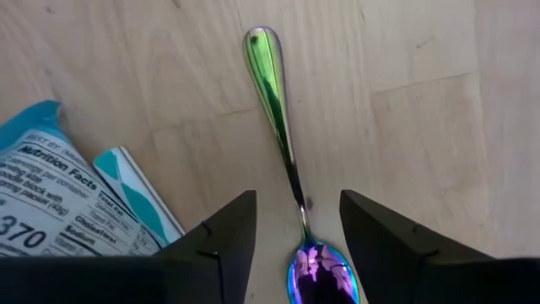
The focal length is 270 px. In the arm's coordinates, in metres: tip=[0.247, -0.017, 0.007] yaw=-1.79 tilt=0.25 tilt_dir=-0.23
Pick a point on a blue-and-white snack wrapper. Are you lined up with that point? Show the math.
Blue-and-white snack wrapper: at (58, 198)
Going straight down, the gripper lands at: (295, 193)
Error right in the picture ~ -0.081 m
Error up in the picture ~ 0.005 m
Picture right, in the arm's axes = (cos(yaw), sin(yaw)) = (cos(-1.79), sin(-1.79)) = (-0.217, -0.976)
Picture up, in the arm's axes = (-sin(yaw), cos(yaw)) = (0.976, -0.217)
Move = error right * picture right + error up * picture up = -0.081 * (-0.217, -0.976) + 0.005 * (0.976, -0.217) = (0.022, 0.078) m
Target = tip + move = (0.247, -0.017) + (0.022, 0.078) = (0.269, 0.061) m
Length of the move = sqrt(0.022**2 + 0.078**2) = 0.081 m
Lined up (within 0.02 m)? 0.081 >= 0.02, so no
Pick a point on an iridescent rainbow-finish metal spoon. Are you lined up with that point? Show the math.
Iridescent rainbow-finish metal spoon: at (283, 127)
Going straight down, the gripper lands at: (295, 193)
Error right in the picture ~ -0.006 m
Error up in the picture ~ 0.029 m
Picture right, in the arm's axes = (cos(yaw), sin(yaw)) = (cos(-1.79), sin(-1.79)) = (-0.217, -0.976)
Picture up, in the arm's axes = (-sin(yaw), cos(yaw)) = (0.976, -0.217)
Move = error right * picture right + error up * picture up = -0.006 * (-0.217, -0.976) + 0.029 * (0.976, -0.217) = (0.030, 0.000) m
Target = tip + move = (0.247, -0.017) + (0.030, 0.000) = (0.277, -0.017) m
Length of the move = sqrt(0.030**2 + 0.000**2) = 0.030 m
Lined up (within 0.02 m)? 0.030 >= 0.02, so no
